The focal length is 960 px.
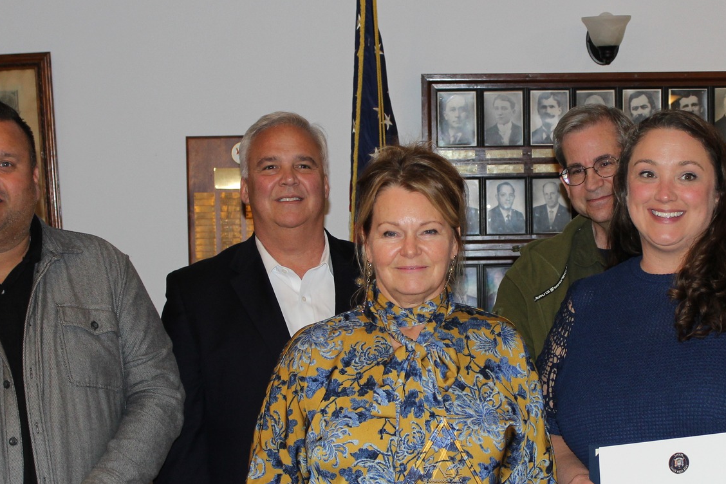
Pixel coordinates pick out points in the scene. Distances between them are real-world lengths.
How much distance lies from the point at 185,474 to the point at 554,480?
95cm

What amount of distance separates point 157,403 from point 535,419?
930 millimetres

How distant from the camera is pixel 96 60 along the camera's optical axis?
12.7 ft

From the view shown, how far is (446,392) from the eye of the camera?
1743 millimetres

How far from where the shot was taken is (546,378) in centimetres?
194

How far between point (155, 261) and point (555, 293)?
194 centimetres

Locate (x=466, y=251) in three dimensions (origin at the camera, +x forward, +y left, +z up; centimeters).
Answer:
(370, -40, -4)

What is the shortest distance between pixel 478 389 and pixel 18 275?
1159mm

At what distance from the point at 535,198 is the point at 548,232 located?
0.46 ft

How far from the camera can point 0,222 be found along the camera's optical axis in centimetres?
224

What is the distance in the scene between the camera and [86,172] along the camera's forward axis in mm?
3876

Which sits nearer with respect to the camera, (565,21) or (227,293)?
(227,293)

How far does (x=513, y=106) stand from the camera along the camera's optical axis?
12.0 ft

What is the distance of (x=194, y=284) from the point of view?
8.06 ft

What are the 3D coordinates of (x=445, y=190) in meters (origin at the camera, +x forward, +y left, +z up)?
(1.82, -0.16, 0.10)

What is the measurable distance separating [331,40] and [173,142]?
72 cm

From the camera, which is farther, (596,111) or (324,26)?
(324,26)

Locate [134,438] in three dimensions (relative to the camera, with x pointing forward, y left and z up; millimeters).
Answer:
(2221, 511, -445)

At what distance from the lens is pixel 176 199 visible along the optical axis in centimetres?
384

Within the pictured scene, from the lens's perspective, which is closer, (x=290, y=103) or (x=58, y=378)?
(x=58, y=378)

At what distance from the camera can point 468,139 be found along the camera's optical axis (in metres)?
3.67
